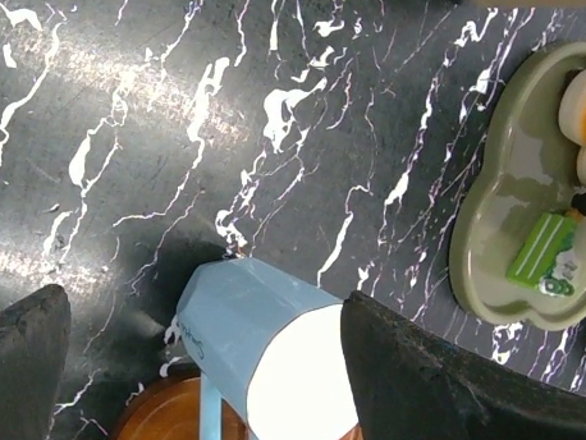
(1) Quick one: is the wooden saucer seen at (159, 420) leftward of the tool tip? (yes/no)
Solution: yes
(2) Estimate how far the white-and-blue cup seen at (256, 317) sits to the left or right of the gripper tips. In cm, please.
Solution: right 2.5 centimetres
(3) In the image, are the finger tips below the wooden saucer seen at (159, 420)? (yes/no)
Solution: no
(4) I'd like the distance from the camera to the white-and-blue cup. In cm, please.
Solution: roughly 27.7 centimetres
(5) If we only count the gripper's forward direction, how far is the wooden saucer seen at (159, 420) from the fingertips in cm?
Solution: roughly 5.1 centimetres
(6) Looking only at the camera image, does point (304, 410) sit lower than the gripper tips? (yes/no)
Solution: yes
